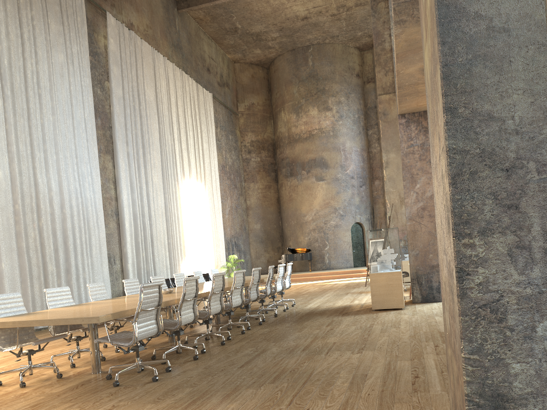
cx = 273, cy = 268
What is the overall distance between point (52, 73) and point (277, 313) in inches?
307

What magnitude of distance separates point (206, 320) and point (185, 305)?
3.38ft

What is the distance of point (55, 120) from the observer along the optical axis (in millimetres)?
11106

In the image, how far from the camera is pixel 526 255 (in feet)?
6.79

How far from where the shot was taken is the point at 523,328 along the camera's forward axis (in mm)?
2083

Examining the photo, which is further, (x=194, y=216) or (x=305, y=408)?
(x=194, y=216)

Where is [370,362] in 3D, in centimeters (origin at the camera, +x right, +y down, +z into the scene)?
(101, 98, 488)

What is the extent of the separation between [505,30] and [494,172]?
2.02 feet

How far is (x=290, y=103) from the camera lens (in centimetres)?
2394

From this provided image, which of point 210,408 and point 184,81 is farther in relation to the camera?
point 184,81

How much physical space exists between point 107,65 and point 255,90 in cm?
1260

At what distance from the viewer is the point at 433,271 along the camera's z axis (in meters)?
9.48

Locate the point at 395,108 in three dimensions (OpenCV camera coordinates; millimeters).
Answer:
(4207, -5530, 16180)

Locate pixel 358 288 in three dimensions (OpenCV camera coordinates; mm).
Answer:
(2690, 618, 14823)

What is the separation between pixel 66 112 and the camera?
11582mm

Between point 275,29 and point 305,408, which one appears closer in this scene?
point 305,408

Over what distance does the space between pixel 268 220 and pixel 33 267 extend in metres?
16.1

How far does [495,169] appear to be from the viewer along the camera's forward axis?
6.84 ft

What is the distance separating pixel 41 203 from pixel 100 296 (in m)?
4.62

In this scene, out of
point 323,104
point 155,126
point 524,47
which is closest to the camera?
point 524,47

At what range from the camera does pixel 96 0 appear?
13382 millimetres

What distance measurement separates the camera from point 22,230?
986 centimetres

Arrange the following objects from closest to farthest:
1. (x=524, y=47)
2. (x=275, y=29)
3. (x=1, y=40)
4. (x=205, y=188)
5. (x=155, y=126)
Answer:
1. (x=524, y=47)
2. (x=1, y=40)
3. (x=155, y=126)
4. (x=205, y=188)
5. (x=275, y=29)
